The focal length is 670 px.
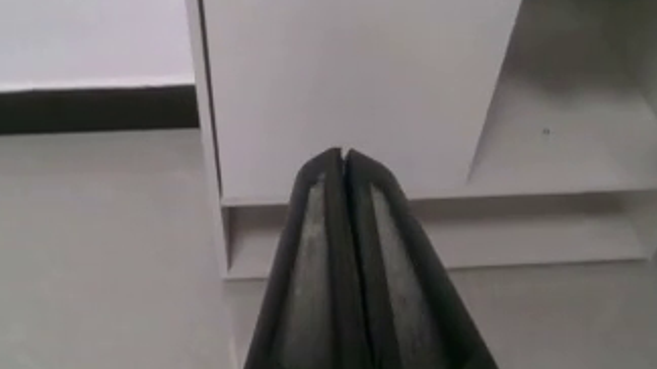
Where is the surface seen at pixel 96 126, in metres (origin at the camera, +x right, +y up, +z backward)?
(-0.289, 0.071, -0.812)

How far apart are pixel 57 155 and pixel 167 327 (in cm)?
28.5

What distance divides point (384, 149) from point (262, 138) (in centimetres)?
10.4

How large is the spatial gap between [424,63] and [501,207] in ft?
0.958

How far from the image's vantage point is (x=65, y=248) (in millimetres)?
708

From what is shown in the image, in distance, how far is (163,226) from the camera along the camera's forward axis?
2.428 feet

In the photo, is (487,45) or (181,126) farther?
(181,126)

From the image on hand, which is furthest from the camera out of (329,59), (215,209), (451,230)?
(451,230)

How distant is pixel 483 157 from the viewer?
0.648 m

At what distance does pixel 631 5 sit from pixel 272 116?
42.9cm

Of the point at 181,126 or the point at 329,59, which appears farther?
the point at 181,126

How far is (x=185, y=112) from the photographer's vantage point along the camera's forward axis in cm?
81.6

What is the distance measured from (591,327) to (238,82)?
0.447 metres

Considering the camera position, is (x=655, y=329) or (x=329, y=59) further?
(x=655, y=329)

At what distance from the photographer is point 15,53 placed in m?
0.732

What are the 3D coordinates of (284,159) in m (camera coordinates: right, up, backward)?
(-0.039, 0.021, -0.561)

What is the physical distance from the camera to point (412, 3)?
0.470 m

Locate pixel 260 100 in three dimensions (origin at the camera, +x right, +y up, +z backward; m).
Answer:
(-0.054, 0.064, -0.512)

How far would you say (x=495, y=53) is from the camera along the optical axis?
51.1 cm

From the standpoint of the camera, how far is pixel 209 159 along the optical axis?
0.549 m

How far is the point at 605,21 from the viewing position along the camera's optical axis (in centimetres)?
76.3

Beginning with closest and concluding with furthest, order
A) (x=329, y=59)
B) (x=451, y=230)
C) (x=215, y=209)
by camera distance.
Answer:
(x=329, y=59) → (x=215, y=209) → (x=451, y=230)

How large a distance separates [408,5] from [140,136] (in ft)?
1.522
